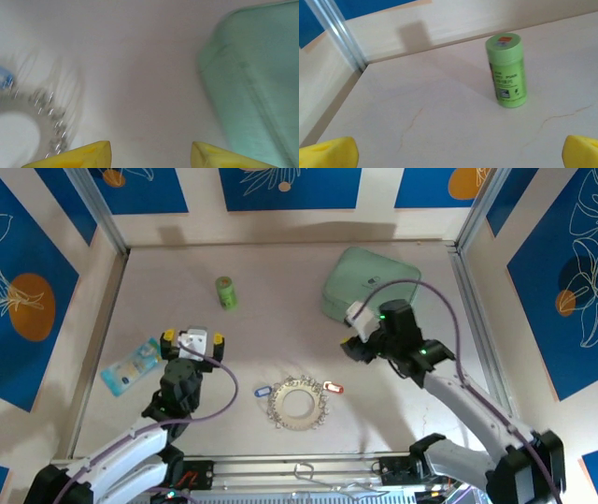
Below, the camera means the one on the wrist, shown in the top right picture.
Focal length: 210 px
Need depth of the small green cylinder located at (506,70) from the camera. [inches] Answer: Roughly 11.2 inches from the viewpoint.
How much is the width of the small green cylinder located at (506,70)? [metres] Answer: The small green cylinder located at (506,70): about 0.046 metres.
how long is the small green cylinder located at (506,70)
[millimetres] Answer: 115 millimetres end to end.
